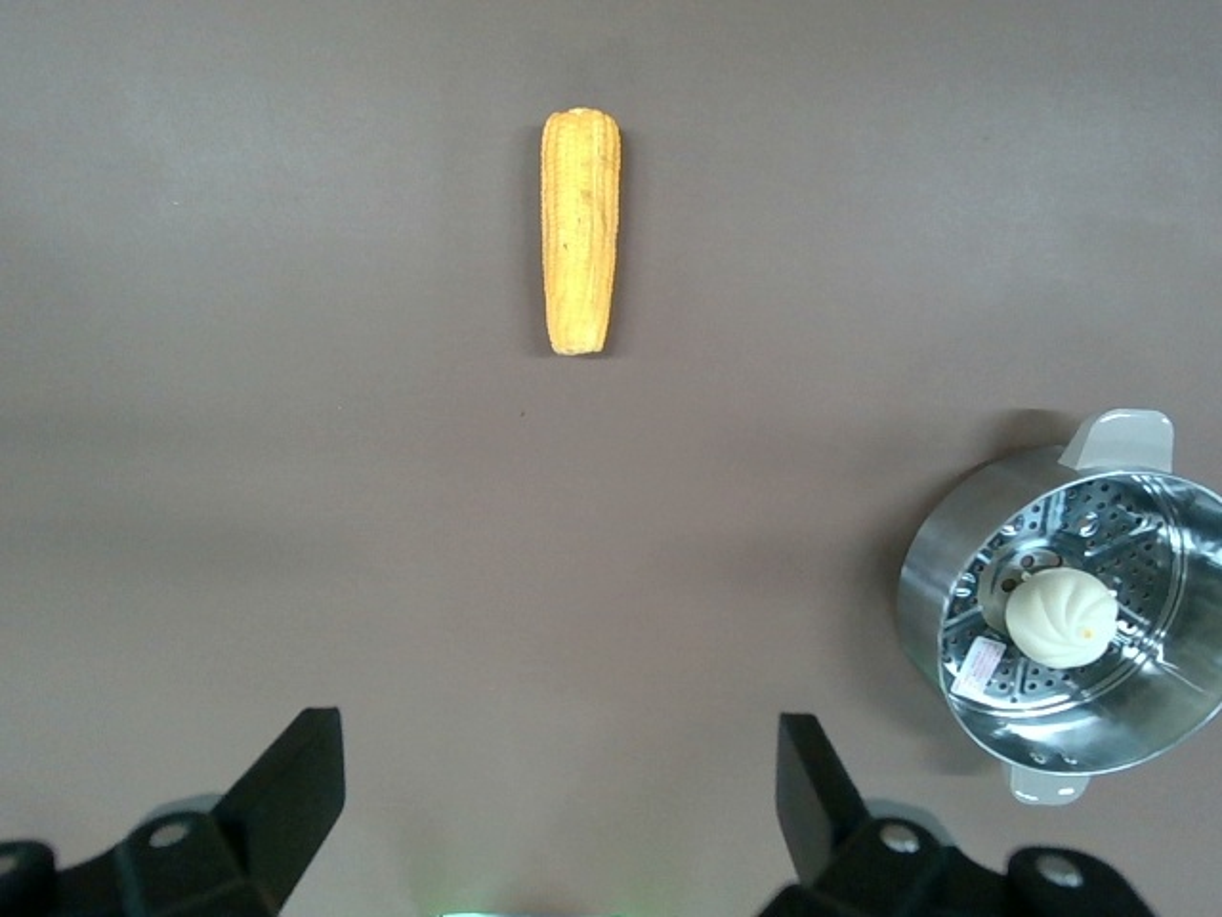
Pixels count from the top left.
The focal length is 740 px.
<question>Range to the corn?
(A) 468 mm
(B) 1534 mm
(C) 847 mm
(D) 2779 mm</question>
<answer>(A) 468 mm</answer>
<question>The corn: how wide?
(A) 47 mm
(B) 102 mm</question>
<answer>(A) 47 mm</answer>
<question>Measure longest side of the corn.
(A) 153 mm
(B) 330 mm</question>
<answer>(A) 153 mm</answer>
